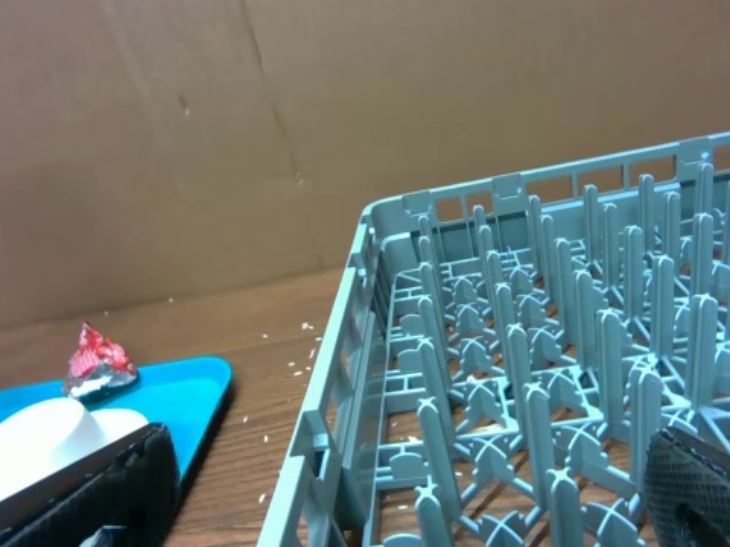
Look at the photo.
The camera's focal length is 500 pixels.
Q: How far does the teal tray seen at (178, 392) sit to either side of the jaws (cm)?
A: 21.4 cm to the left.
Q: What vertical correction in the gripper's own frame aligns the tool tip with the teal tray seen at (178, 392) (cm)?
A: 21.8 cm down.
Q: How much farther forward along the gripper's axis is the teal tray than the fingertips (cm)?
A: ~29.1 cm.
